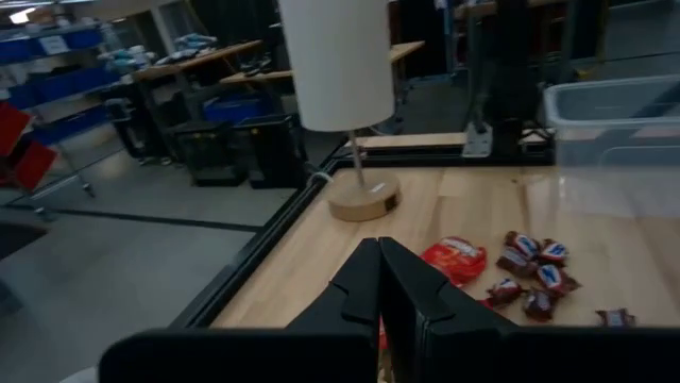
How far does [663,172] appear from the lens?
442 mm

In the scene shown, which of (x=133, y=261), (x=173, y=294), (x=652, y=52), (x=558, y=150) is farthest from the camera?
(x=652, y=52)

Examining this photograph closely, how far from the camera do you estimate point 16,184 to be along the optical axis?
113.41 inches

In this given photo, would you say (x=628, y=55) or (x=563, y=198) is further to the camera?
(x=628, y=55)

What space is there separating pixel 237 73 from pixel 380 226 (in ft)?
10.97

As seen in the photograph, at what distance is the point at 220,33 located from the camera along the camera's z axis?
12.797ft

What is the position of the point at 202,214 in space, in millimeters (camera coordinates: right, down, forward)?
(-1080, 152, 2652)

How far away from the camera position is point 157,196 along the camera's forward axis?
312.5 cm

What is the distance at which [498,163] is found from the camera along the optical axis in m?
0.68

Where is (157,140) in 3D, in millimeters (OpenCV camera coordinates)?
(-2050, -596, 3801)

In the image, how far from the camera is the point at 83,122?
12.649 feet

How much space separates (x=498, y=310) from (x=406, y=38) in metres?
3.72

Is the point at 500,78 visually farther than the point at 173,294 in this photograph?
No

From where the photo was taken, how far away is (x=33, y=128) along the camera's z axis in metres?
3.45

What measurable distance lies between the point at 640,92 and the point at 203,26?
4.50 m

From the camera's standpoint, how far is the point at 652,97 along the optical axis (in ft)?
1.74

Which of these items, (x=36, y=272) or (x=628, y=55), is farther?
(x=628, y=55)

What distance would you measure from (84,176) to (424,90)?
414.8 centimetres

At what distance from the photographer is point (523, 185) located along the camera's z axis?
0.60 metres

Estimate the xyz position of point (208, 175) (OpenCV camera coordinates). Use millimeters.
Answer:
(-1191, -175, 3064)

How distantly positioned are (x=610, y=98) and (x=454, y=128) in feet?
8.55

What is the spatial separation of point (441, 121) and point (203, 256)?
2376 mm

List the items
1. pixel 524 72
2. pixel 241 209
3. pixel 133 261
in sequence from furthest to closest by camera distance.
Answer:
pixel 241 209, pixel 133 261, pixel 524 72
